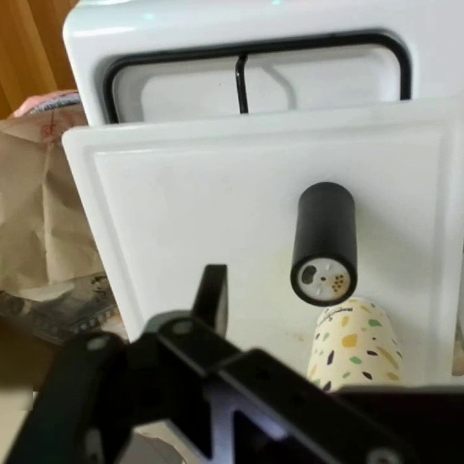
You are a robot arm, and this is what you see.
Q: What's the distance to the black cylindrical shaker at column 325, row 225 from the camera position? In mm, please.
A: 281 mm
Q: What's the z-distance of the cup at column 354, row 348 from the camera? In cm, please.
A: 31.8 cm
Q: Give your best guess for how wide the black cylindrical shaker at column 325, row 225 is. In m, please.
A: 0.036 m
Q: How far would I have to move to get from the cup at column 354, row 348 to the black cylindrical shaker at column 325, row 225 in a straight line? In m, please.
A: 0.093 m
